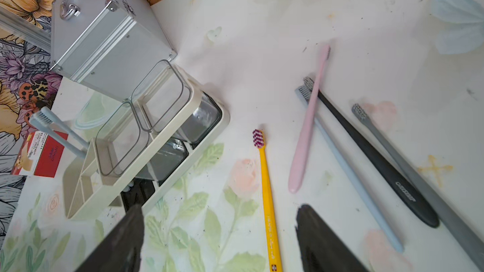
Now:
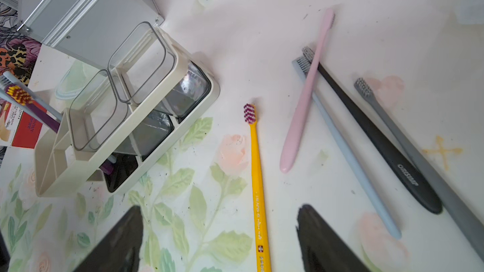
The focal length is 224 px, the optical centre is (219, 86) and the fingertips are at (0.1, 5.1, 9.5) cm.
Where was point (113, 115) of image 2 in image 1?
[137, 143]
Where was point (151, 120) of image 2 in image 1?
[167, 147]
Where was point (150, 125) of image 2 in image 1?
[166, 151]
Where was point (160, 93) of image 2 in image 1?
[177, 122]
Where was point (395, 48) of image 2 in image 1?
[385, 76]
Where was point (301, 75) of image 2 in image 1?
[304, 102]
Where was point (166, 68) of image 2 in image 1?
[183, 100]
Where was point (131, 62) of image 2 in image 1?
[150, 95]
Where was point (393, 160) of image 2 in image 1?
[391, 178]
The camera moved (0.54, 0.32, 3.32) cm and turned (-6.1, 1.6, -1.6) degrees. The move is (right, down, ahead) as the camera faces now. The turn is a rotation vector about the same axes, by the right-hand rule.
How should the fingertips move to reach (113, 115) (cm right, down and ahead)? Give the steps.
Match in image 1: (137, 143)
Lens distortion: small
Without the rotation = (137, 143) rotated by (6.1, -1.6, 1.6) degrees = (130, 116)
Shift in x = 130 − 113 = 17 px
Pixels from centre = 130 − 219 = -89 px
Depth = (focal length × move right − pixels from centre × move ahead) ÷ shift = (224 × 0.54 − (-89) × 3.32) ÷ 17 = (120.96 − (-295.48)) ÷ 17 = 416.44 ÷ 17 = 24.5 cm
Right of the camera ≈ -11.6 cm
Down from the camera ≈ 3.0 cm
From the fingertips = (right, down, depth) − fingertips = (-11.6, 3.0, 24.5) − (0.1, 5.1, 9.5) = (-11.7, -2.1, 15.0) cm
Between the fingers? no
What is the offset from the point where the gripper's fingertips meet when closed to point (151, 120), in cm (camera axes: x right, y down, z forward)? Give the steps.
Match in image 1: (167, 147)
Lens distortion: small
Without the rotation = (167, 147) rotated by (6.1, -1.6, 1.6) degrees = (160, 121)
Shift in x = 160 − 151 = 9 px, too small to triangulate
Depth by eye ≈ 30.4 cm
Right of the camera ≈ -9.2 cm
Down from the camera ≈ 4.4 cm
From the fingertips = (right, down, depth) − fingertips = (-9.2, 4.4, 30.4) − (0.1, 5.1, 9.5) = (-9.3, -0.7, 20.9) cm
Between the fingers? no
